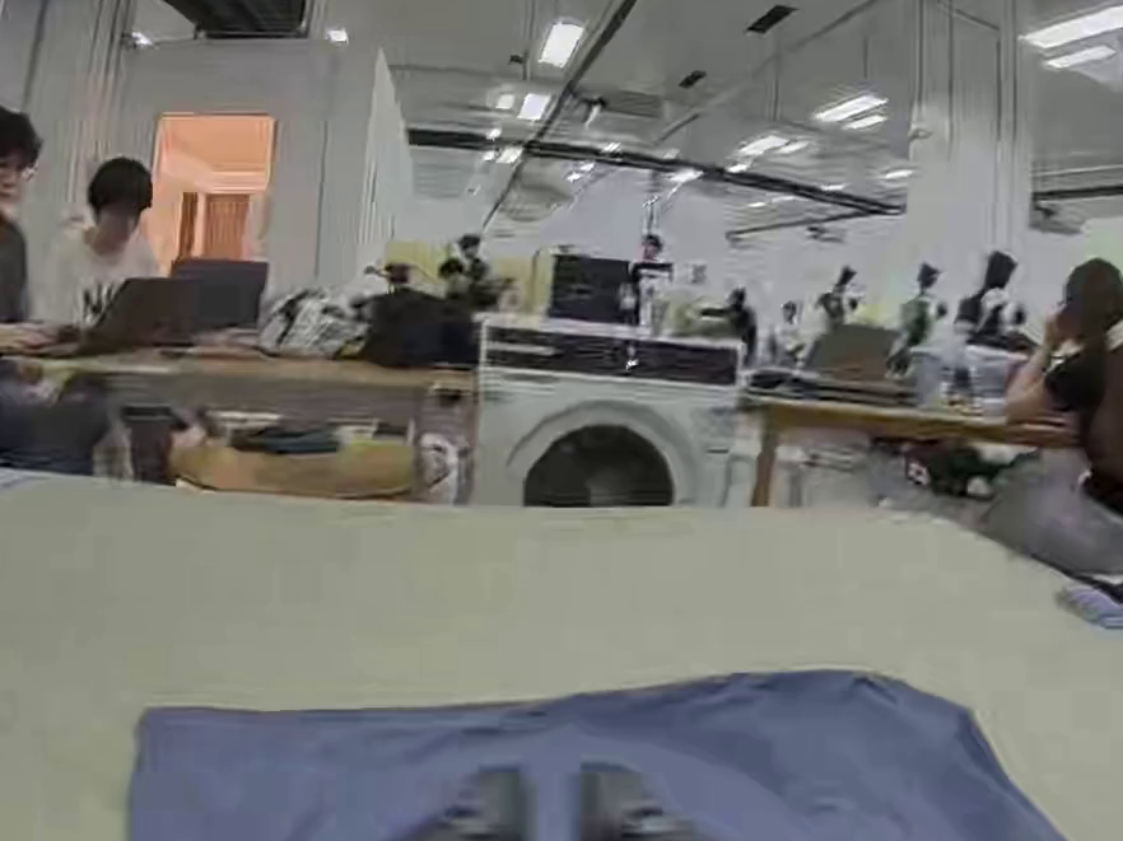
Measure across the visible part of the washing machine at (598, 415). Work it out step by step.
True size ≈ 57.5 cm
Edges: (481, 409), (736, 423)
Apparent size = √((736 - 481)² + (423 - 409)²) = 255 px
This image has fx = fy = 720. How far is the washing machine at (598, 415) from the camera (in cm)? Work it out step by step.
Distance from the camera = focal length · true size / apparent size = 720 · 57.5 / 255 = 162.4 cm
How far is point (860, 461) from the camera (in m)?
4.65
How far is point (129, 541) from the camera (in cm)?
82.8
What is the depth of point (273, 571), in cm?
80.4
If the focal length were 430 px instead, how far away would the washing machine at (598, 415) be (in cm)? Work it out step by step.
Distance from the camera = focal length · true size / apparent size = 430 · 57.5 / 255 = 97.0 cm
